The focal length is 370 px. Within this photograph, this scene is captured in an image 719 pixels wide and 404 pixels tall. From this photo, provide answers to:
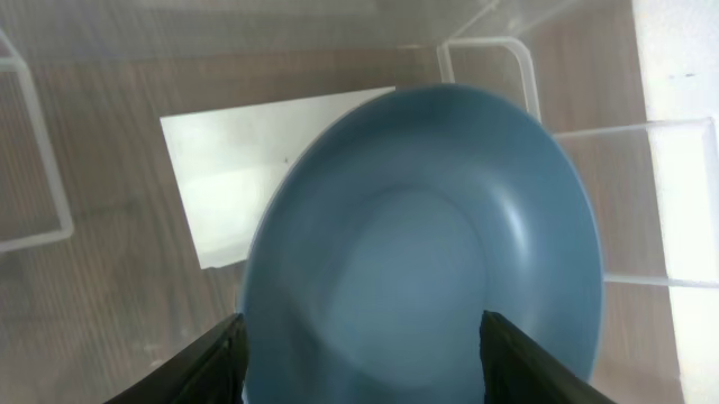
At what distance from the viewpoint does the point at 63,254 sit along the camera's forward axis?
0.149 metres

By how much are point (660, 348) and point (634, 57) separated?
0.277 metres

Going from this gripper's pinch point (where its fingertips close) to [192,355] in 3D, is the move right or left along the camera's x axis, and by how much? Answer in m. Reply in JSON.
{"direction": "left", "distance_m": 0.033}

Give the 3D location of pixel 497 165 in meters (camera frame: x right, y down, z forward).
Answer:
(0.084, -0.021, 0.216)

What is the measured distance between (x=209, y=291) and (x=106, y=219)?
2.14 inches

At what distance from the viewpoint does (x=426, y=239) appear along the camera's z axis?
219 mm

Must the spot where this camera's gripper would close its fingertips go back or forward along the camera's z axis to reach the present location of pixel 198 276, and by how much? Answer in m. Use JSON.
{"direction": "forward", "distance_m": 0.075}

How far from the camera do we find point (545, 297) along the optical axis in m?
0.231

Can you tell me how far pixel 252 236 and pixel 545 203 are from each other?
0.568ft

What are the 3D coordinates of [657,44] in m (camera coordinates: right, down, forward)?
(0.242, -0.126, 0.290)

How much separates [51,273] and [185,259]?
50mm

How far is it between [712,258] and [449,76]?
269 mm

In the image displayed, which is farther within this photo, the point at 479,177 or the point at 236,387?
the point at 479,177

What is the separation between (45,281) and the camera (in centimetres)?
14.6

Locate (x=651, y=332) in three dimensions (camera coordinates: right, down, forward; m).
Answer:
(0.277, 0.124, 0.340)

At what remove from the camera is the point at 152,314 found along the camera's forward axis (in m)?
0.162

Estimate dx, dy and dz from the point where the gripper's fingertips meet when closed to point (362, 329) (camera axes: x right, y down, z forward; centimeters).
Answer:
(0.3, 3.6, 10.5)

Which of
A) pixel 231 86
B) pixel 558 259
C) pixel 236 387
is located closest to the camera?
pixel 236 387

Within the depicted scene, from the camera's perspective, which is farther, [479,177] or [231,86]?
[479,177]

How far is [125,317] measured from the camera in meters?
0.158

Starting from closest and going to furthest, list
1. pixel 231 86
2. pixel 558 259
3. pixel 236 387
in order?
pixel 236 387 < pixel 231 86 < pixel 558 259

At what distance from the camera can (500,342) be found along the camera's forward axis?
0.256 feet

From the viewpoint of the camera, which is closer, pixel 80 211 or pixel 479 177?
pixel 80 211

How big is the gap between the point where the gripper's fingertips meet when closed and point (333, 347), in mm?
105

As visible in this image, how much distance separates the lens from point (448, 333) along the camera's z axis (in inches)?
8.81

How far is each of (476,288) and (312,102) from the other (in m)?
0.153

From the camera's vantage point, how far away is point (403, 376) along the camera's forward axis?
0.209 m
